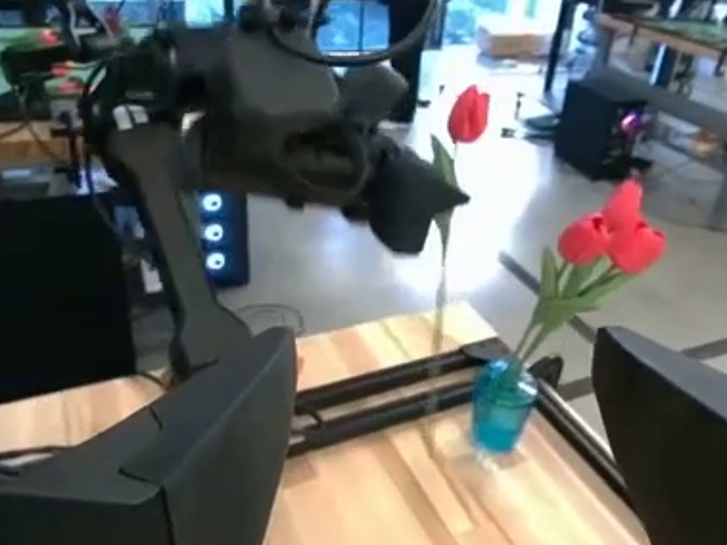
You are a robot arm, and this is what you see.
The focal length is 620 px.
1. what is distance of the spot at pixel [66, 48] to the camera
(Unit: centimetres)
149.0
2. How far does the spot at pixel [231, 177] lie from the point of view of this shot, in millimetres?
410
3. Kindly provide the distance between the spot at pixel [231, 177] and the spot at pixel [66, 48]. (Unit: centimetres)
132.7
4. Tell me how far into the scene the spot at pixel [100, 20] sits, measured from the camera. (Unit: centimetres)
147.9
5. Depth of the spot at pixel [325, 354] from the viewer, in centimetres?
82.8
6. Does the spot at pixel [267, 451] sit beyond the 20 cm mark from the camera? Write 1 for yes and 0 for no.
0
